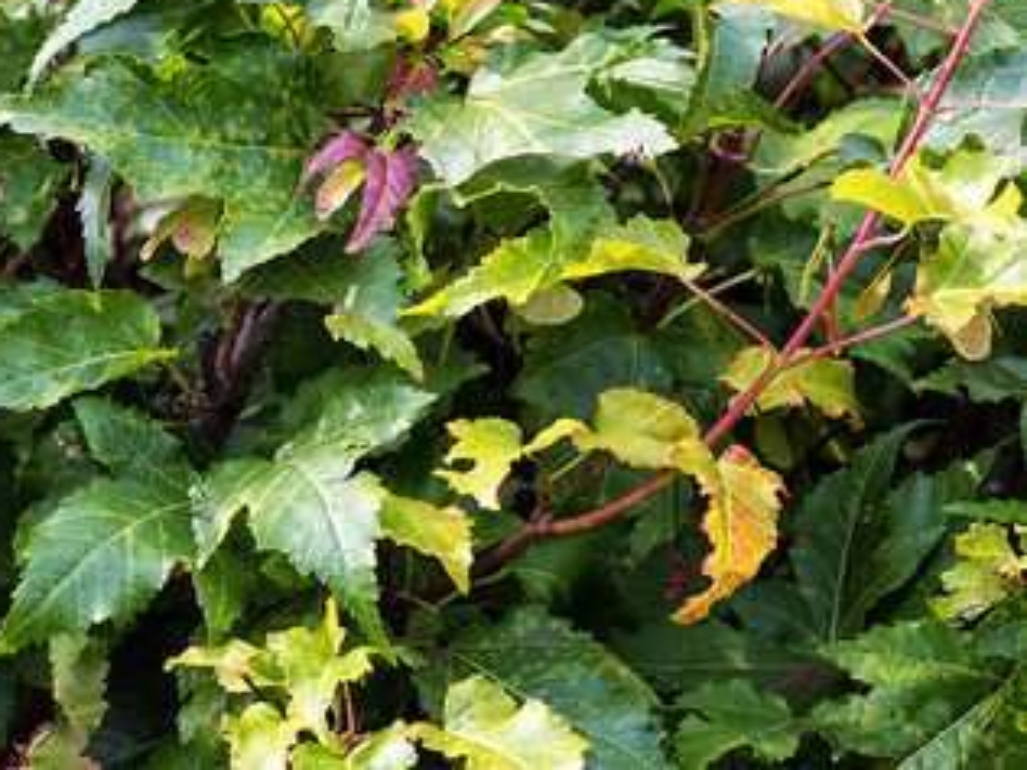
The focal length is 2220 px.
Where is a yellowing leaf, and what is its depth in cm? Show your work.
Location: (729, 521)
Edges: (706, 615), (736, 446)
Span in pixels = √((736 - 706)² + (615 - 446)²) = 172 px
Actual span ≈ 4.2 cm
Depth = focal length × actual span / span in pixels = 2220 × 4.2 / 172 = 54.2 cm
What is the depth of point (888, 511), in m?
0.647
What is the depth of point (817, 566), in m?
0.646
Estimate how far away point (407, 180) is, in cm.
57.6
